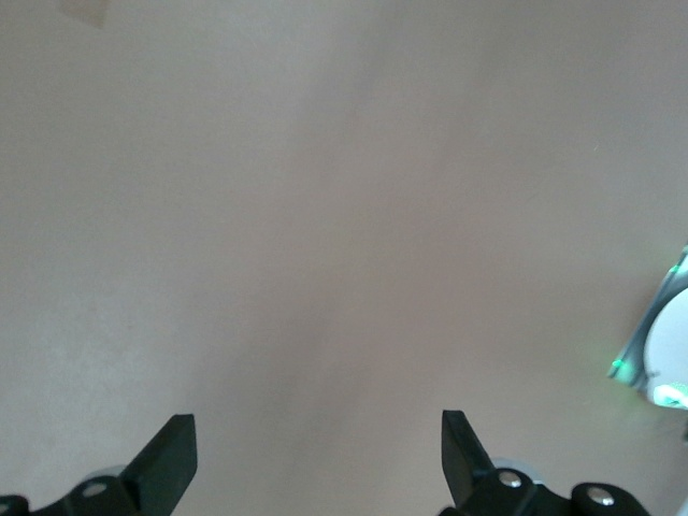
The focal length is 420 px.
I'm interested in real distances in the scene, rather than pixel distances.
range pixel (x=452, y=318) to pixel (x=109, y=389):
13.1 in
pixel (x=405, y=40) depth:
14.1 in
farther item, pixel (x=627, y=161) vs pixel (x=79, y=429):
Pixel (x=627, y=161)
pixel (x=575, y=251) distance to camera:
17.8 in
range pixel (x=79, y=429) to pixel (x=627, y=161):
23.8 in
